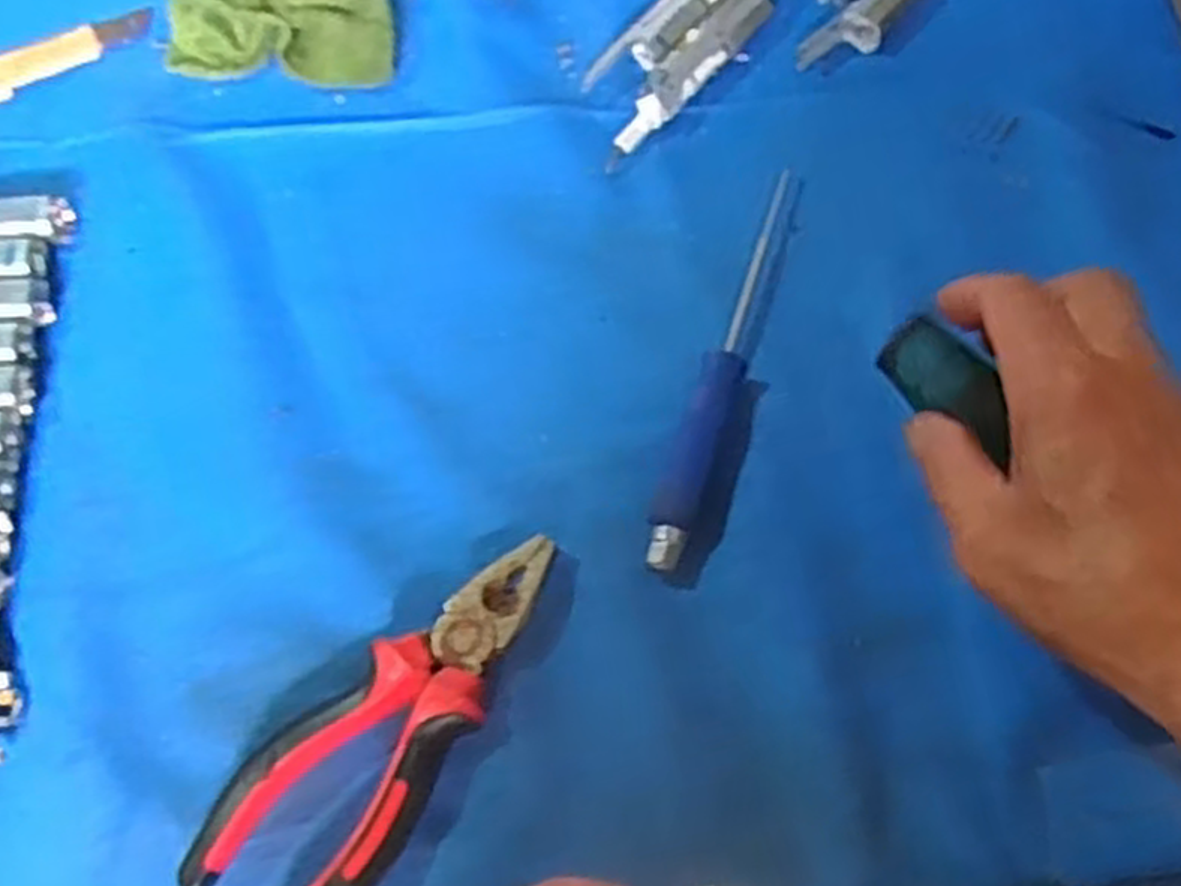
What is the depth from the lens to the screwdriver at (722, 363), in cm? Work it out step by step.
Edge pixels: (794, 177), (656, 574)
Real size across the view ≈ 16.4 cm
Size in the image = √((794 − 656)² + (574 − 177)²) = 420 px
Focal length ≈ 1110 px
Depth = focal length × real size / size in the image = 1110 × 16.4 / 420 = 43.3 cm
